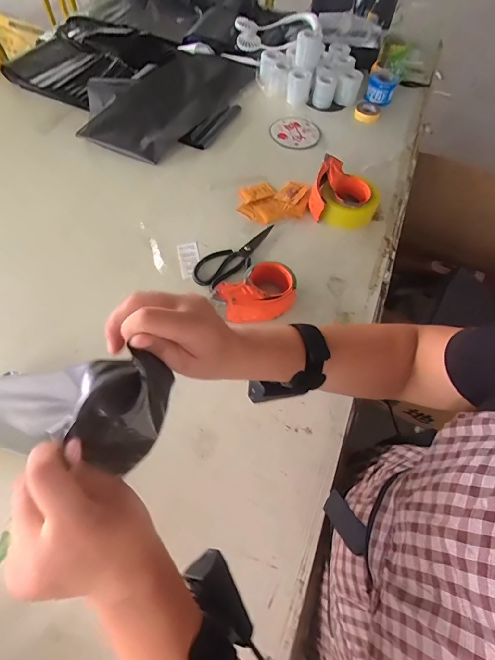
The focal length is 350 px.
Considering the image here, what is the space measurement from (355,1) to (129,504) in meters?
1.671

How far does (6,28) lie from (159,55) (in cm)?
147.0

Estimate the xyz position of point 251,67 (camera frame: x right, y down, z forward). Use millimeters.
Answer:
(12, -811, 1083)

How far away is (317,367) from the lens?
1.157 feet

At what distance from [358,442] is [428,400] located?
313 millimetres

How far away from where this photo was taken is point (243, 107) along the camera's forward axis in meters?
1.011

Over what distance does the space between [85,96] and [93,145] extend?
208 millimetres

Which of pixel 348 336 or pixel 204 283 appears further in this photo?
pixel 204 283

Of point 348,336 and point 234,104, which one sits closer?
point 348,336

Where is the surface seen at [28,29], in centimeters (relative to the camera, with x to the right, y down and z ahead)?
(-115.7, -158.8, 185.7)

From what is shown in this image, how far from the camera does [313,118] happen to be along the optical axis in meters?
1.011

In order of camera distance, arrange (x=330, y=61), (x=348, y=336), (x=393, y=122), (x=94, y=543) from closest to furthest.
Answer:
(x=94, y=543)
(x=348, y=336)
(x=393, y=122)
(x=330, y=61)

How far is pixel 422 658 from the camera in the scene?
227 mm

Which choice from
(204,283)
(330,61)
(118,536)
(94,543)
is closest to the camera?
(94,543)

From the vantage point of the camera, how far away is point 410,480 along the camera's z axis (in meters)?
0.320

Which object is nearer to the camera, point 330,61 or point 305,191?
point 305,191

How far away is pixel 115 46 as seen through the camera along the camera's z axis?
3.582 ft

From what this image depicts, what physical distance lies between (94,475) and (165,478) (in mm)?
320

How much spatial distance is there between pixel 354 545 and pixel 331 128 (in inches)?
39.24

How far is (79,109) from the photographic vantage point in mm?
953

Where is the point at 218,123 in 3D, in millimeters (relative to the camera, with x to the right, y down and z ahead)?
(-76, -549, 936)

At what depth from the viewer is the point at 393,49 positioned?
3.900 ft

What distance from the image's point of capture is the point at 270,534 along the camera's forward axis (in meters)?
0.485
